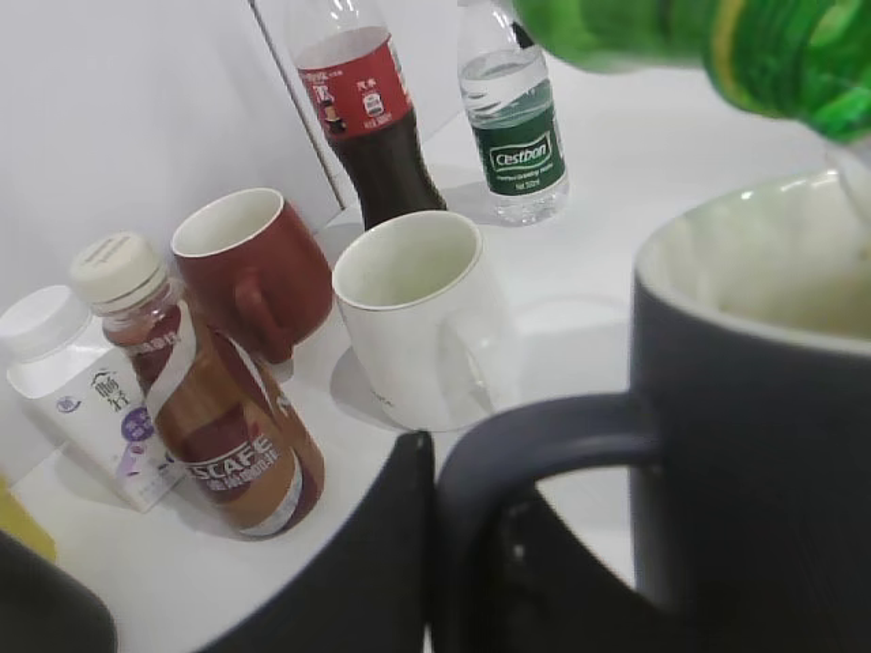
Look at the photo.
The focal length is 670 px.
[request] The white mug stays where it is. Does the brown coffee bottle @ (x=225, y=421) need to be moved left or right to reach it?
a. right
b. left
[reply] a. right
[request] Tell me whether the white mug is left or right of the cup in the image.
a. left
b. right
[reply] b. right
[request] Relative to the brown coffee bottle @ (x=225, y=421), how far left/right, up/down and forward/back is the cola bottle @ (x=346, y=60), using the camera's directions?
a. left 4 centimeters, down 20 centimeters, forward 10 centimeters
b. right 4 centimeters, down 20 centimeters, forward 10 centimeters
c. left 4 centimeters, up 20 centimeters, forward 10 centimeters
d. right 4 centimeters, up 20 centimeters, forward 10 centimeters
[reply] d. right 4 centimeters, up 20 centimeters, forward 10 centimeters
